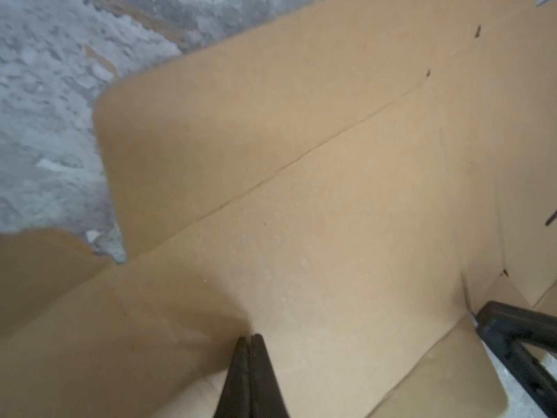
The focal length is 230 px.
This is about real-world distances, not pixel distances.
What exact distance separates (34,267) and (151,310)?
1.42 inches

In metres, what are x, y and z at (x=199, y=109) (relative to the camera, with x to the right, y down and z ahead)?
(-0.027, -0.032, 0.078)

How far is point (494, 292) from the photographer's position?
0.180 m

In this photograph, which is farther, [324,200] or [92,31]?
[324,200]

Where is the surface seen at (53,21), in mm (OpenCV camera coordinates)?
(-61, -48, 58)

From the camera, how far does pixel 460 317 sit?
0.164 meters

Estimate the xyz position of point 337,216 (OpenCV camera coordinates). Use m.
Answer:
(0.025, 0.003, 0.109)

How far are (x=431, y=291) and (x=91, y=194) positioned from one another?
17.2 centimetres

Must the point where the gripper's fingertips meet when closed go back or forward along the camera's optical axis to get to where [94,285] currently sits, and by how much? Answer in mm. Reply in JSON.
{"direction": "back", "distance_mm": 24}

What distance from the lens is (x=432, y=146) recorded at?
13.3cm

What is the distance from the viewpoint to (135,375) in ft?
0.248

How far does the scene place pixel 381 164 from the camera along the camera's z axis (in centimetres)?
11.7

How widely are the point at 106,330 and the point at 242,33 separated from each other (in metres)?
0.105

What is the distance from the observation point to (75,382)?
2.62 inches

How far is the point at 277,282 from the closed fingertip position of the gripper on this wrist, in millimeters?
28

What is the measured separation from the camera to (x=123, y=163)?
6.9 cm

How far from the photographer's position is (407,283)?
0.135 m

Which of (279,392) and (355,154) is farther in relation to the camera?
(355,154)

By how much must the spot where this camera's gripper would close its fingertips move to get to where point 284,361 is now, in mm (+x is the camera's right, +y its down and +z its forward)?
(15, 11, 13)

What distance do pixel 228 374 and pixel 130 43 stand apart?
99mm

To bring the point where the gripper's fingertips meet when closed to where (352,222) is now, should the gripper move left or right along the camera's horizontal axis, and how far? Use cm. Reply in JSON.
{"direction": "right", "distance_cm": 4.6}

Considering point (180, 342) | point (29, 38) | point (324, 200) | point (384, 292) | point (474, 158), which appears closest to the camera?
point (29, 38)

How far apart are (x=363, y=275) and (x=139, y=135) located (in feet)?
0.367

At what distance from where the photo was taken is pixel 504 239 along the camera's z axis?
0.589ft

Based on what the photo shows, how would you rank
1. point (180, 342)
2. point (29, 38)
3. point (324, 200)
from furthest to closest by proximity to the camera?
point (324, 200)
point (180, 342)
point (29, 38)

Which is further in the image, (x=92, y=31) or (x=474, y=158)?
(x=474, y=158)

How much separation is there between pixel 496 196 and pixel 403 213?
8.6 centimetres
